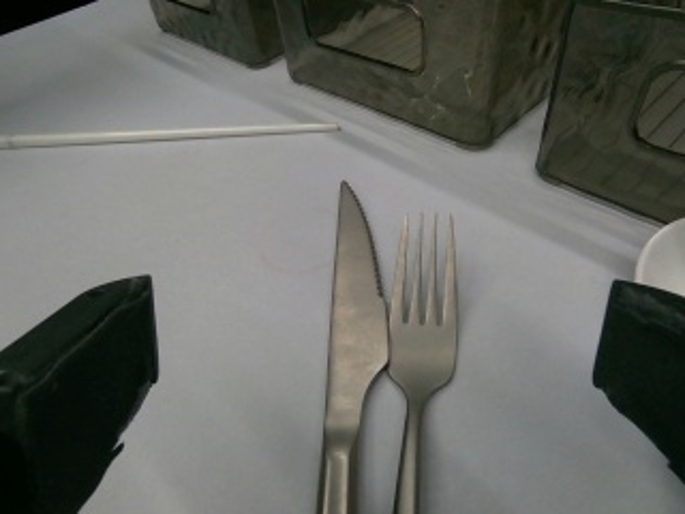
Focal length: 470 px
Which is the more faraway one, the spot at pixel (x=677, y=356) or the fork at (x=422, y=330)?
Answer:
the fork at (x=422, y=330)
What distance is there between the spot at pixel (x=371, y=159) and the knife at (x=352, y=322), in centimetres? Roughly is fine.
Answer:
10 cm
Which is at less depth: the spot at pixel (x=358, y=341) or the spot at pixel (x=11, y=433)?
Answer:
the spot at pixel (x=11, y=433)
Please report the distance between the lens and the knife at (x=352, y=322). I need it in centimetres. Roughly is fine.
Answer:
17 cm
